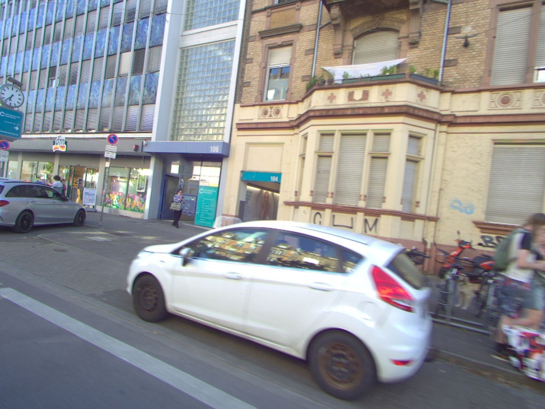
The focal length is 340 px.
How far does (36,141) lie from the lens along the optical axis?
21421mm

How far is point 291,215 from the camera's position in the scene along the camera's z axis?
12568mm

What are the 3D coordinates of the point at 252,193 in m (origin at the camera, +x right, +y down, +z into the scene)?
(-0.92, -0.51, 15.67)

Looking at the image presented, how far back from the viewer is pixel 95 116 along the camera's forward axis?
19766 mm

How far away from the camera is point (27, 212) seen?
9.59 m

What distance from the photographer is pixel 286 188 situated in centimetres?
1313

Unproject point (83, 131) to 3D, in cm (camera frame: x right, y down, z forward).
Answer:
(-1139, -423, 1988)

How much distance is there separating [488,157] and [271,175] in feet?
23.9

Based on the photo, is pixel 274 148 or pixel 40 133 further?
pixel 40 133

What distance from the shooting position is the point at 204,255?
398 centimetres

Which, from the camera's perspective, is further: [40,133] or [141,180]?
[40,133]

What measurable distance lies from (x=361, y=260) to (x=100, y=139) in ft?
64.7

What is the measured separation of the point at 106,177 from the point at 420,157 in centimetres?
1747

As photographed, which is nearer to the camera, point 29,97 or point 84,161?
point 84,161

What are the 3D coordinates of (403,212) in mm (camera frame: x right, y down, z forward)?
(3884, 232, 10190)

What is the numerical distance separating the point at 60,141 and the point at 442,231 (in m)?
21.0

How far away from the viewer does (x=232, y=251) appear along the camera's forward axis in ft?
14.8

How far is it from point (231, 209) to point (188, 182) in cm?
601

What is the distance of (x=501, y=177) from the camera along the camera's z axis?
33.1 feet

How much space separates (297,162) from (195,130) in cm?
691

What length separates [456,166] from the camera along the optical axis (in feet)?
34.2

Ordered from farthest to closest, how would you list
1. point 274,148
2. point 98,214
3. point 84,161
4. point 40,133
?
point 40,133 > point 84,161 > point 98,214 > point 274,148

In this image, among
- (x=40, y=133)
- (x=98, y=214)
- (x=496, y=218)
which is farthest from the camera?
(x=40, y=133)
